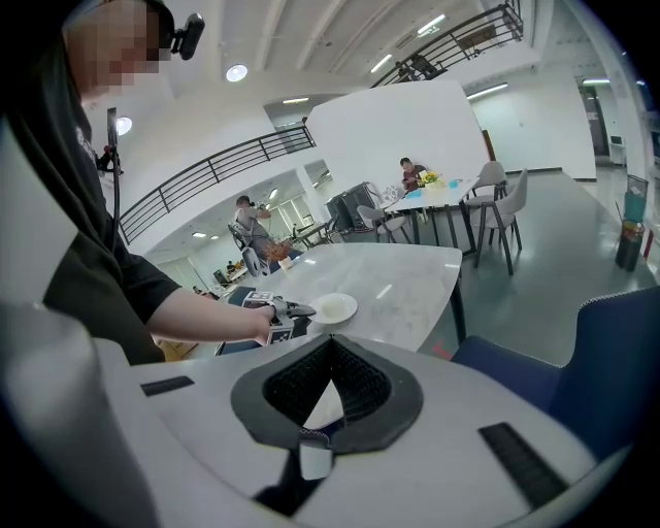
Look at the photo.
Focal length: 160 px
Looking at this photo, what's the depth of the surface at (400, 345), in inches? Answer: 10.7 inches
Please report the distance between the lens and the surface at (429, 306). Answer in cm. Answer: 31.6 centimeters
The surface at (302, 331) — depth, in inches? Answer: 15.9 inches
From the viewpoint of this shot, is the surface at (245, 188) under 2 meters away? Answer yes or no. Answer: no
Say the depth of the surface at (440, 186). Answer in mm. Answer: 1197 millimeters
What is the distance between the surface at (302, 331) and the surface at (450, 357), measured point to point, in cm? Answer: 93.5 centimeters
